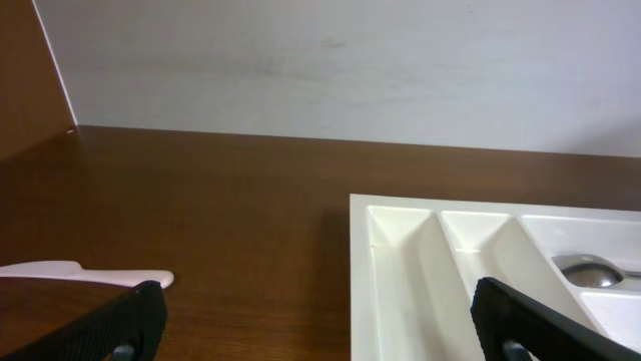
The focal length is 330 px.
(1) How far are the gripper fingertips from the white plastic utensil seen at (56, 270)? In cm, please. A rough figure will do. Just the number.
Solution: 35
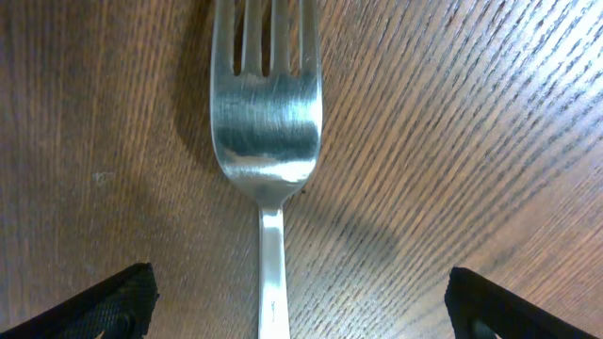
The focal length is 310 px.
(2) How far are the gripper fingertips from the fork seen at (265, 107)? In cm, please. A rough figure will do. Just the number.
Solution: 5
